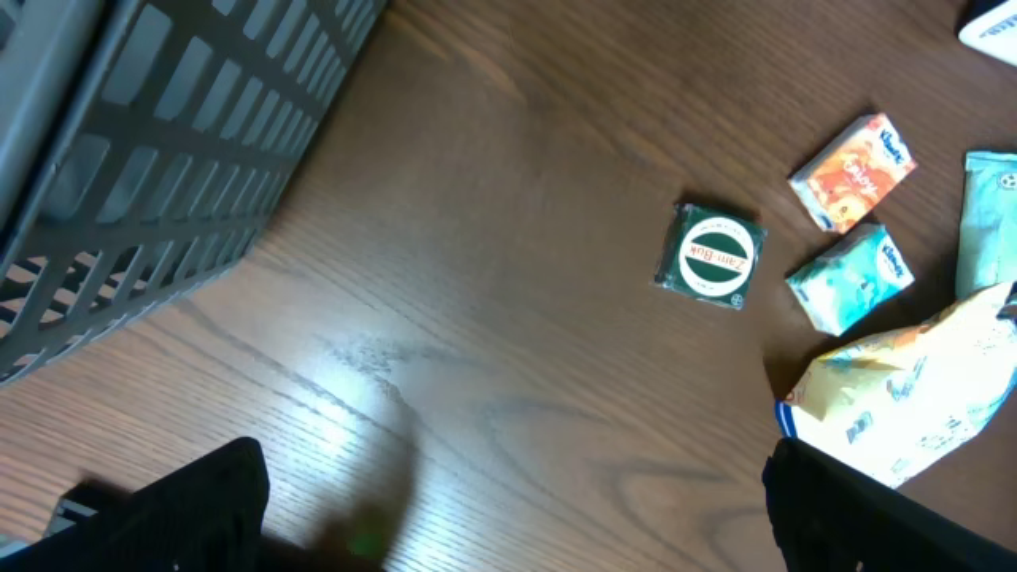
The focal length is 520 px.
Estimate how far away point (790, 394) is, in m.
0.405
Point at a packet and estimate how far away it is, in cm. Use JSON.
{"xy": [855, 277], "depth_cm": 36.7}
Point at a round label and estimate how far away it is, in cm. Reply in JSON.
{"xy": [719, 248], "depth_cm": 36.3}
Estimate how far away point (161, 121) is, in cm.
15.9
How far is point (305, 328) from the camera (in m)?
0.371
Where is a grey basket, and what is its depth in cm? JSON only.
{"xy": [199, 97], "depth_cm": 17.3}
